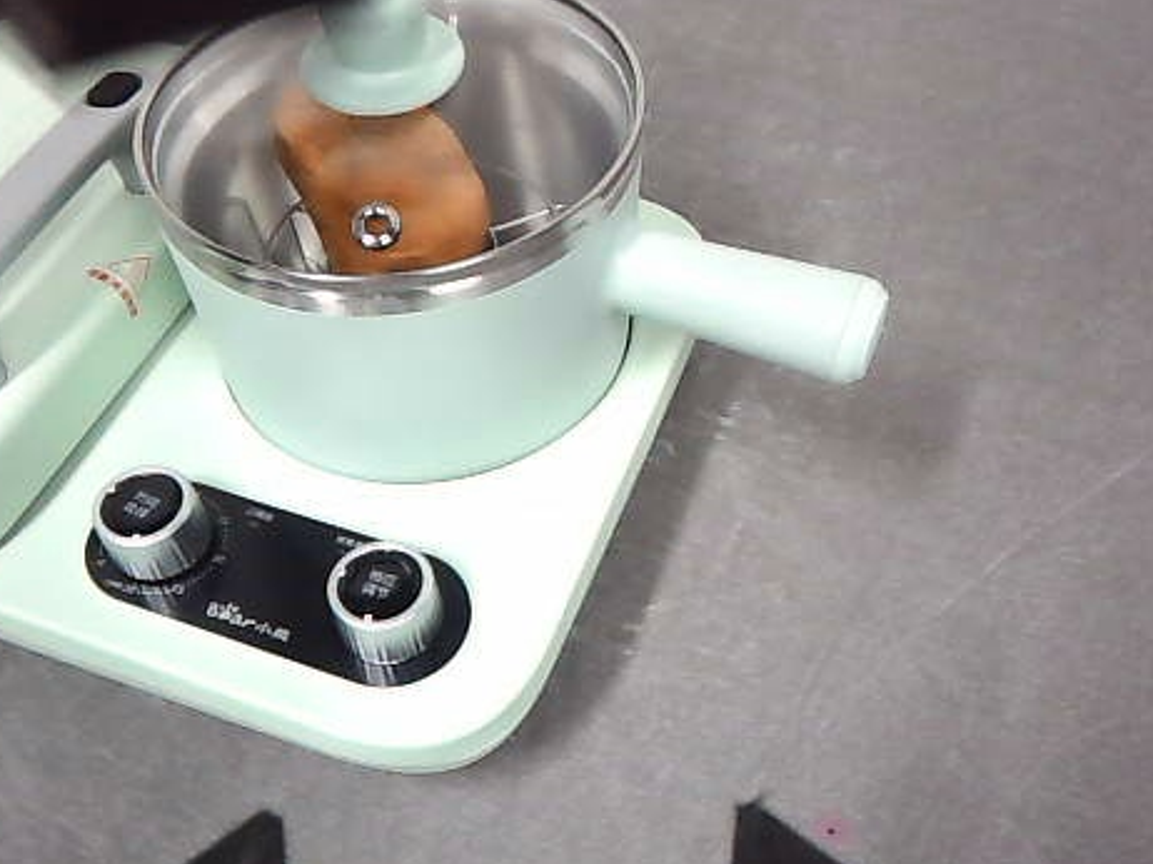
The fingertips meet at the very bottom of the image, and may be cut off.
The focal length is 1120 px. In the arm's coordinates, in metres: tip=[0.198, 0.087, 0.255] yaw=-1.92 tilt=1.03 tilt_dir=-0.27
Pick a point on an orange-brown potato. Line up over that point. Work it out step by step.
Orange-brown potato: at (385, 183)
Spot straight below the gripper: below the picture
Gap right in the picture ~ -0.049 m
Gap up in the picture ~ 0.258 m
Picture right, in the arm's axes = (cos(yaw), sin(yaw)) = (cos(-1.92), sin(-1.92)) = (-0.342, -0.940)
Picture up, in the arm's axes = (-sin(yaw), cos(yaw)) = (0.940, -0.342)
Move = gap right * picture right + gap up * picture up = -0.049 * (-0.342, -0.940) + 0.258 * (0.940, -0.342) = (0.259, -0.042) m
Goal = tip + move = (0.198, 0.087) + (0.259, -0.042) = (0.457, 0.045) m
Distance to move = sqrt(0.259**2 + (-0.042)**2) = 0.262 m
Already lined up (within 0.02 m)? 0.262 >= 0.02, so no
